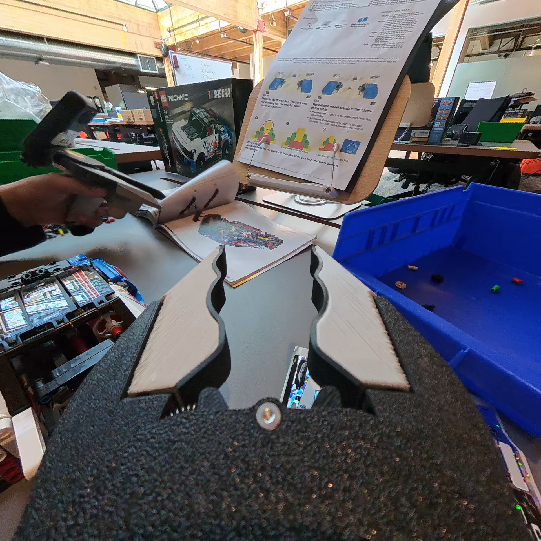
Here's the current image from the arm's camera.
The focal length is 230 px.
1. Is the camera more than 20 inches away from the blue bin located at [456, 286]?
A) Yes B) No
B
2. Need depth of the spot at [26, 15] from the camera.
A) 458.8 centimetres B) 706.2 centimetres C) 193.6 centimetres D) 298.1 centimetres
A
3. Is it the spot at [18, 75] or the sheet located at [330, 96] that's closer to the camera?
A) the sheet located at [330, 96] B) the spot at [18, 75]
A
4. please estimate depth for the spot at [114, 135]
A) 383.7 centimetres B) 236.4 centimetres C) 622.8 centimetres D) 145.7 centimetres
A
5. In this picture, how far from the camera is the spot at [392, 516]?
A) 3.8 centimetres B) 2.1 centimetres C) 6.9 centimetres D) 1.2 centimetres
A
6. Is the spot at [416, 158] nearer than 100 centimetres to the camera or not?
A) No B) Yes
A
